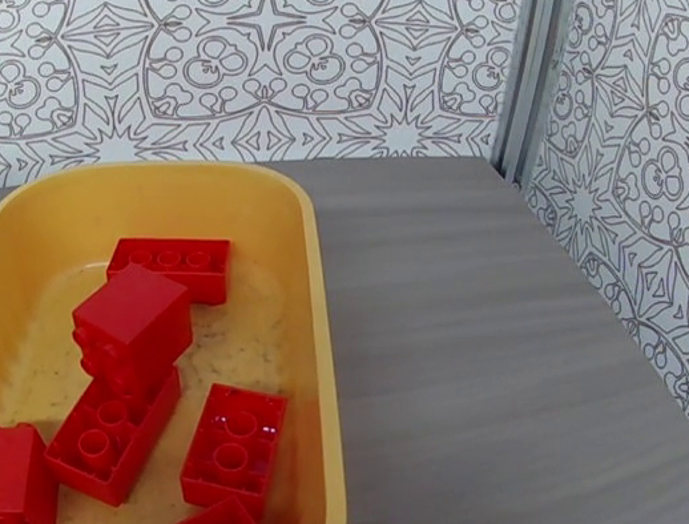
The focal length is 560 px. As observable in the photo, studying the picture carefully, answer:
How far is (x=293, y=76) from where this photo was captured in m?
0.424

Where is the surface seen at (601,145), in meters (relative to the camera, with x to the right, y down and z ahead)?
(0.206, -0.095, 0.408)

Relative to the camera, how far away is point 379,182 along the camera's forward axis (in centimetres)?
42.5

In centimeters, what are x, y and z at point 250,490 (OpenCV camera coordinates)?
(-3.3, 8.0, 18.5)

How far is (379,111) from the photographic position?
18.14 inches

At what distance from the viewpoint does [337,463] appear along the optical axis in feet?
0.474

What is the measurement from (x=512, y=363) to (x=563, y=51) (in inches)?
11.77

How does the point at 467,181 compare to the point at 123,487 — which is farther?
the point at 467,181

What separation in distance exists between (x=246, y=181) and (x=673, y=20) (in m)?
0.308

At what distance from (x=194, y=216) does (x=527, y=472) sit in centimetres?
21.3

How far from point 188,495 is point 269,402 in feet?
0.160

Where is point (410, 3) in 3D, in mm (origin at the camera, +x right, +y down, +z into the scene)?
(53, -207, 410)

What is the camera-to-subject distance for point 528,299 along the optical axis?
1.084ft

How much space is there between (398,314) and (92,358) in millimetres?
165

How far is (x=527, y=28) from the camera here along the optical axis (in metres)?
0.433

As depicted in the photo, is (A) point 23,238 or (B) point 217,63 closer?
(A) point 23,238

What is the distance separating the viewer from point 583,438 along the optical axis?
24.7cm

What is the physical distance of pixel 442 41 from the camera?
43.6 cm

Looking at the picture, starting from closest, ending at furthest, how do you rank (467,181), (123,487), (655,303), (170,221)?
(123,487) < (170,221) < (655,303) < (467,181)

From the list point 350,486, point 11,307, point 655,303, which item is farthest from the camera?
point 655,303

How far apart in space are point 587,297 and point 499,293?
64 mm

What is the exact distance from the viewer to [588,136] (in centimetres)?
42.3

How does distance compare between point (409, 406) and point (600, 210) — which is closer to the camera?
point (409, 406)
